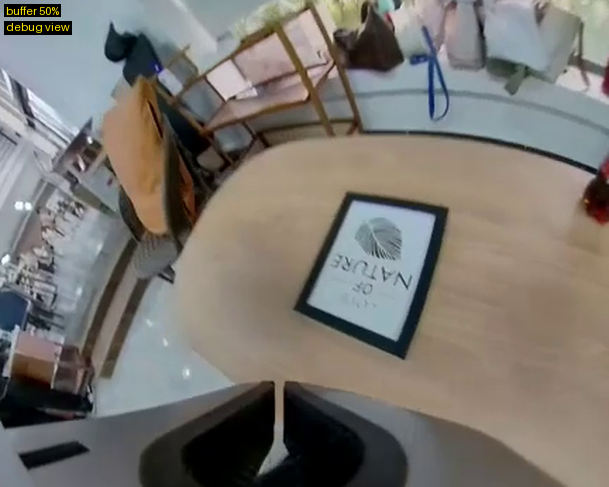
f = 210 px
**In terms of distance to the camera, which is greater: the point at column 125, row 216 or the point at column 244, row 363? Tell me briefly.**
The point at column 125, row 216, by depth.

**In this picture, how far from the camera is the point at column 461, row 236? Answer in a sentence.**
That's 10.1 inches.

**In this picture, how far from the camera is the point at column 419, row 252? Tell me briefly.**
Maybe 10.5 inches.

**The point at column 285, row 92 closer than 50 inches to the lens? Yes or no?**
yes

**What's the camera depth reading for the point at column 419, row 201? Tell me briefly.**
Approximately 12.0 inches.

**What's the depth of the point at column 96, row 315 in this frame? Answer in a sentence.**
It's 45.7 inches away.

